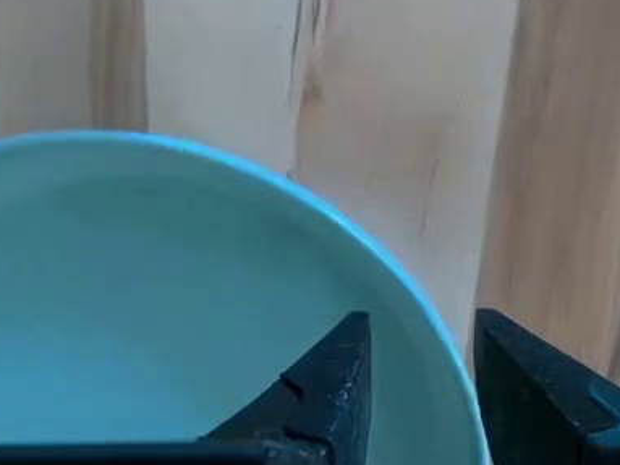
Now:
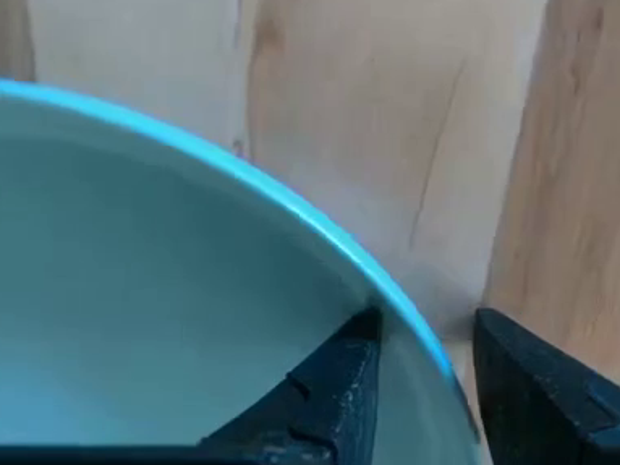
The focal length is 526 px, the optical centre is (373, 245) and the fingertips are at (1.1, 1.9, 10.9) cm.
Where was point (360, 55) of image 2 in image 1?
[378, 107]
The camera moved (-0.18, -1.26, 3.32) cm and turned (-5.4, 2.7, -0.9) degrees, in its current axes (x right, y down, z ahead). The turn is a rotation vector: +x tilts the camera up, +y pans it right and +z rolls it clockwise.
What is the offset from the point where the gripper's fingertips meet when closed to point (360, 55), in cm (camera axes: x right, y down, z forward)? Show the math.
Match in image 1: (378, 107)
Lens distortion: small
With the camera's turn undone = (378, 107) rotated by (5.4, -2.7, 0.9) degrees = (356, 52)
Shift in x = 356 - 360 = -4 px, too small to triangulate
Estimated depth: about 9.3 cm
Right of the camera = (x - centre x) * depth / focal length = (360 - 373) * 9.3 / 526 = -0.2 cm
Down from the camera = (y - centre y) * depth / focal length = (55 - 245) * 9.3 / 526 = -3.4 cm
Offset = (right, down, depth) - fingertips = (-0.2, -3.4, 9.3) - (1.1, 1.9, 10.9) = (-1.3, -5.3, -1.6) cm
Between the fingers? no
